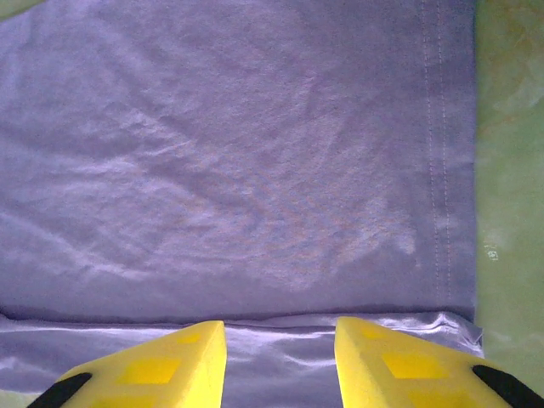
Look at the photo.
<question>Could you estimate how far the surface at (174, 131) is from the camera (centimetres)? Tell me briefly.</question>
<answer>Close to 20.2 centimetres.</answer>
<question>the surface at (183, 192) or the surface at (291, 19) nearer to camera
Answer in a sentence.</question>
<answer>It's the surface at (291, 19).</answer>
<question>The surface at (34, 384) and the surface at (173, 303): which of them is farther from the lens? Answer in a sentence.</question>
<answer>The more distant is the surface at (34, 384).</answer>
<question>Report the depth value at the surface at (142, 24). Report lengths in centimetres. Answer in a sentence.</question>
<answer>It's 18.4 centimetres away.</answer>
